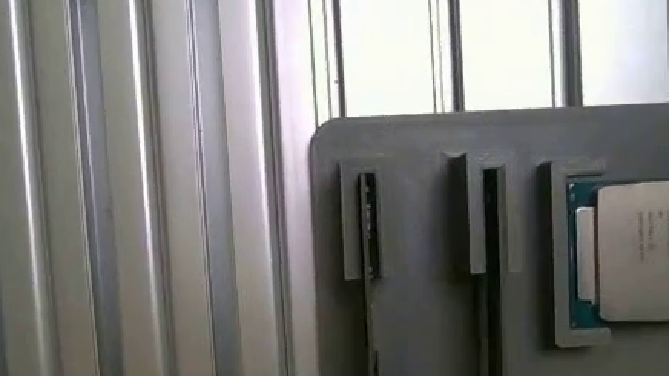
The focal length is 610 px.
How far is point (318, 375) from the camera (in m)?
0.204
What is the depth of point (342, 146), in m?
0.197
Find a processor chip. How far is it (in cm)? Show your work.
Location: (660, 263)
Opposite edges: (658, 181), (662, 319)
Apparent size = sqrt((662 - 658)**2 + (319 - 181)**2) = 138 px
True size ~ 4.2 cm
Distance from the camera = focal length * true size / apparent size = 610 * 4.2 / 138 = 18.6 cm
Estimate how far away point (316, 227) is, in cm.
20.1
